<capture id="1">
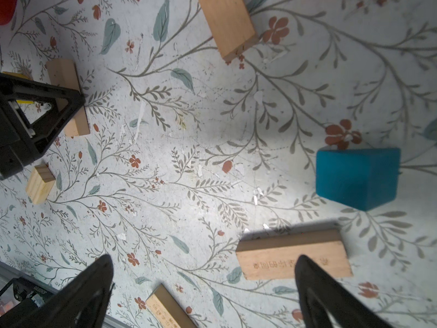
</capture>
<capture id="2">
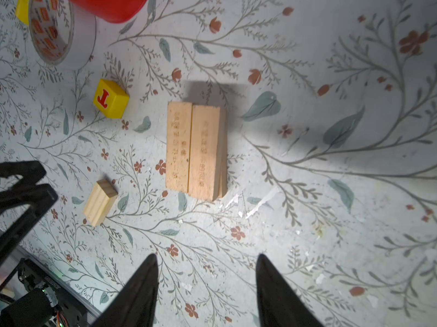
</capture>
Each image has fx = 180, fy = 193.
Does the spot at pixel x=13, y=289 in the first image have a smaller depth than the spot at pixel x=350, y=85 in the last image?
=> No.
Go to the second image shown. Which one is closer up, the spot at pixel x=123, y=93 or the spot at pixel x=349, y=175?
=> The spot at pixel x=349, y=175.
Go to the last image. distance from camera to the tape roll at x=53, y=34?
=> Roughly 23.0 cm.
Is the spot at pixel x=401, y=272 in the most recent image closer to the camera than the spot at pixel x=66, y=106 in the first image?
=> Yes.
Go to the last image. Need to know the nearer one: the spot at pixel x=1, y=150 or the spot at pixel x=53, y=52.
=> The spot at pixel x=53, y=52.
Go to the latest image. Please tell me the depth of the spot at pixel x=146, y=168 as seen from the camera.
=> Roughly 21.5 cm.
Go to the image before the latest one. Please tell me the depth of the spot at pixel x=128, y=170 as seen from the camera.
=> Roughly 19.6 cm.
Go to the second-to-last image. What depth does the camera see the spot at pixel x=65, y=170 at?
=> Roughly 23.8 cm.
